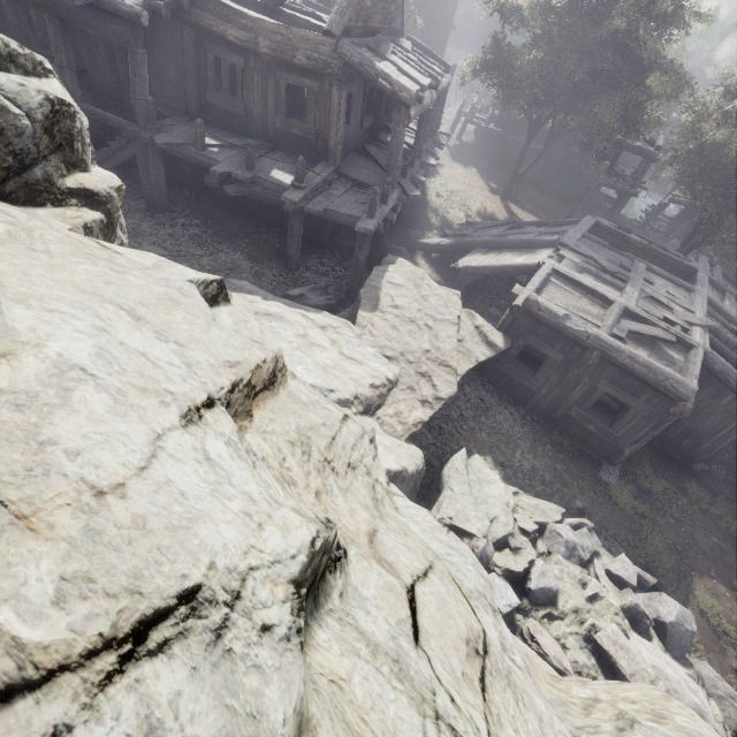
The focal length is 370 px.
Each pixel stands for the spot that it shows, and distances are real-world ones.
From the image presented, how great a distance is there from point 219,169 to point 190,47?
13.9ft

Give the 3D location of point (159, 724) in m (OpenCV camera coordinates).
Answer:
(-0.47, 0.81, 0.84)

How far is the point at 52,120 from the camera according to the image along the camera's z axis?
13.1ft

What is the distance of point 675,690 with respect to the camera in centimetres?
582

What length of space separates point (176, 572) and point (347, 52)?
12.9 metres

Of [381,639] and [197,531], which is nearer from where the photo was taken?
[197,531]

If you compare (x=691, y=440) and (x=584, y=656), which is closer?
(x=584, y=656)

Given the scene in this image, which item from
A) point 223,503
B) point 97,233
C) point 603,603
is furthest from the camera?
point 603,603

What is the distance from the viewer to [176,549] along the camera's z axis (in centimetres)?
107

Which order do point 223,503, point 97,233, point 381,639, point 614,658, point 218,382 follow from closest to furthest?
point 223,503
point 381,639
point 218,382
point 97,233
point 614,658

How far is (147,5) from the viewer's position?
922 cm

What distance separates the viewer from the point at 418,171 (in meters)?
14.3

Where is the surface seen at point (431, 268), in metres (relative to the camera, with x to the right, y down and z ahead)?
(2.59, -4.12, 15.23)

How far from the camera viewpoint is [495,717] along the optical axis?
5.69 feet

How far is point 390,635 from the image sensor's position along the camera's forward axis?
162cm

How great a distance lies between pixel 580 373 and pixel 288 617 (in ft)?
34.8

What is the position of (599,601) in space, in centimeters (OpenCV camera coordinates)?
(429, 433, 684)

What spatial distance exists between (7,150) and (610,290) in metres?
13.1

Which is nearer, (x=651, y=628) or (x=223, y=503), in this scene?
(x=223, y=503)

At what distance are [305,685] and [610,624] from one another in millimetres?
7453

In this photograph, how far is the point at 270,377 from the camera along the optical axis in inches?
106

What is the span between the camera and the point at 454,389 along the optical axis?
825cm

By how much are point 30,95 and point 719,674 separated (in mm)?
14212
